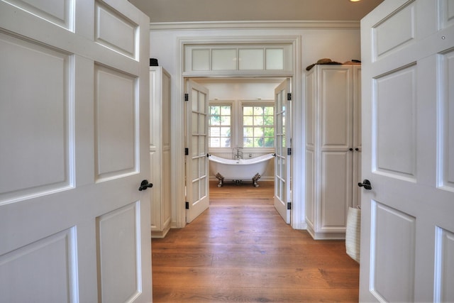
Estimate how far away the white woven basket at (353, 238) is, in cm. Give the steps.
Edges: (354, 207), (352, 259)
Physical span: about 37.0 cm
Span in the image = sqrt((354 - 352)^2 + (259 - 207)^2) = 52 px
Focal length: about 220 px
Depth = focal length * physical span / span in the image = 220 * 37.0 / 52 = 156.5 cm
